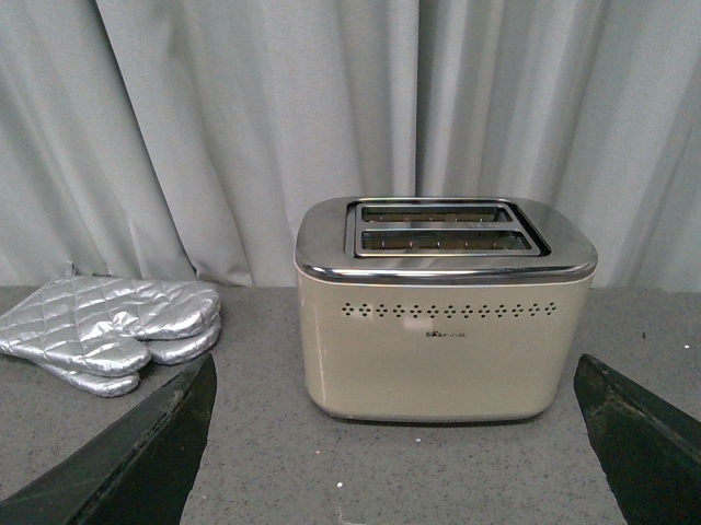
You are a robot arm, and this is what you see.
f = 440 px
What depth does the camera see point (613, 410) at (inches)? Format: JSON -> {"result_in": 3}
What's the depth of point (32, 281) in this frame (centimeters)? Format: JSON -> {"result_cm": 64}
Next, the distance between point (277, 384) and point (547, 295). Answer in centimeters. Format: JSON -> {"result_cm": 29}
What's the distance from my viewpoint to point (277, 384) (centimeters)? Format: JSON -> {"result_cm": 47}
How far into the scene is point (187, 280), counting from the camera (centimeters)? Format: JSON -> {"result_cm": 62}
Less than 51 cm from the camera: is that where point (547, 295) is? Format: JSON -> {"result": true}
